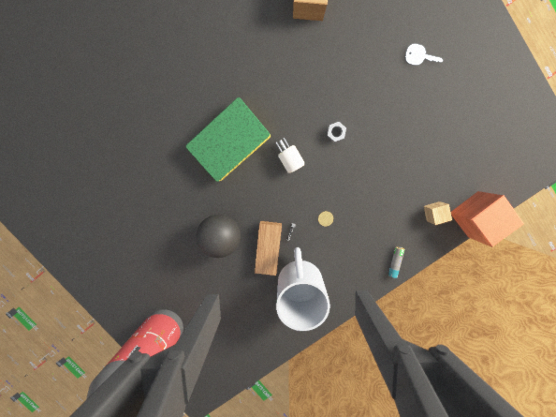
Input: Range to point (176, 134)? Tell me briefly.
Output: The depth of point (176, 134) is 42.8 centimeters.
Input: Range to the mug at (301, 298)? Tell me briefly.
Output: The depth of the mug at (301, 298) is 46.6 centimeters.
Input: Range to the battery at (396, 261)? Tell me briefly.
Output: The depth of the battery at (396, 261) is 44.0 centimeters.
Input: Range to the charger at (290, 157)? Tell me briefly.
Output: The depth of the charger at (290, 157) is 40.1 centimeters.
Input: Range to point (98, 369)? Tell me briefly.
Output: The depth of point (98, 369) is 147.2 centimeters.
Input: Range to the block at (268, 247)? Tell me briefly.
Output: The depth of the block at (268, 247) is 43.7 centimeters.
